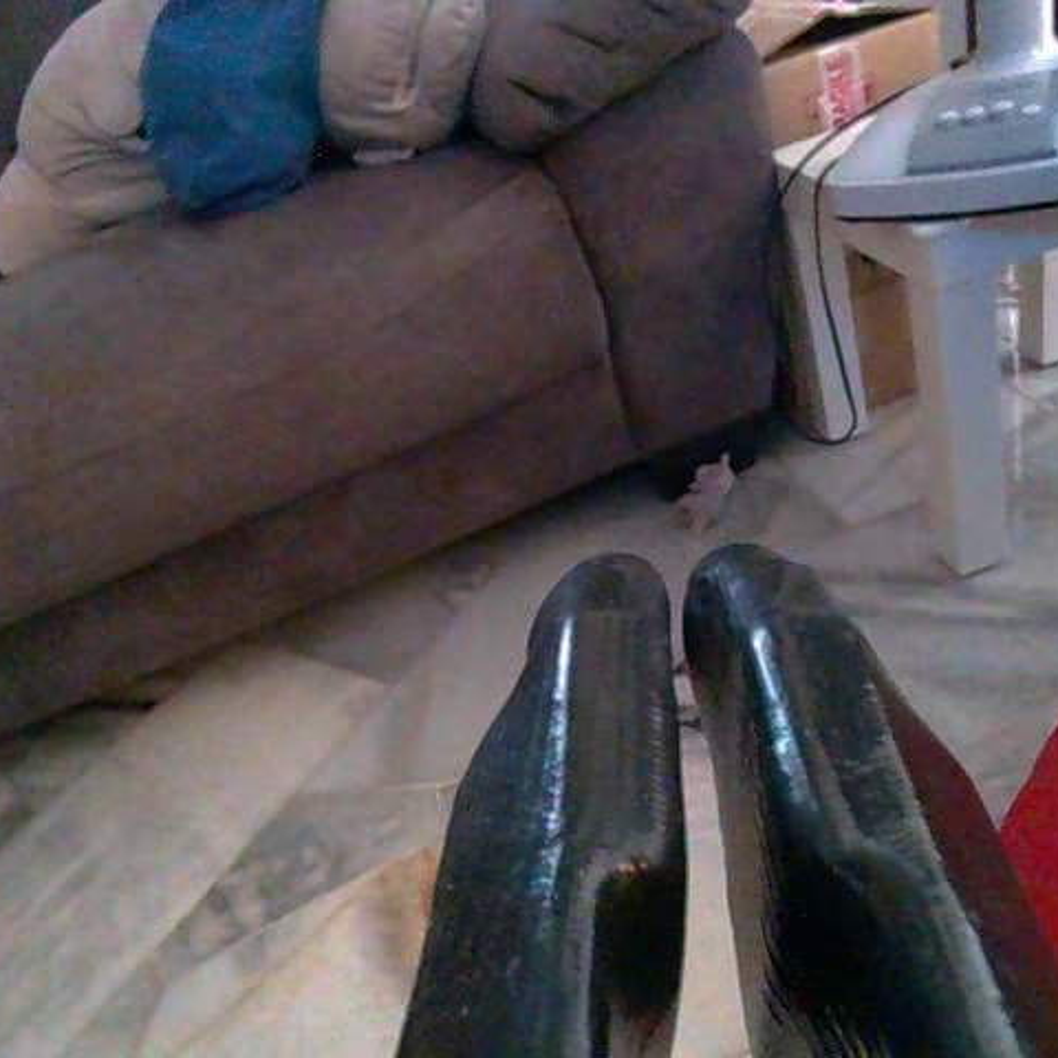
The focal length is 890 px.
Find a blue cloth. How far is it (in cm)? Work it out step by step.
Position in the image: (232, 120)
Opposite edges: (144, 108), (318, 108)
Apparent span = 318 - 144 = 174 px
Actual span ~ 15.7 cm
Depth = focal length * actual span / apparent span = 890 * 15.7 / 174 = 80.3 cm
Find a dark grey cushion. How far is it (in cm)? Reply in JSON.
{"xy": [556, 56], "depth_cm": 75.9}
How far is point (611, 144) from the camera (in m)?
0.819
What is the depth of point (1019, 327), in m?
1.102
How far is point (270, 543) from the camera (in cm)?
90.1
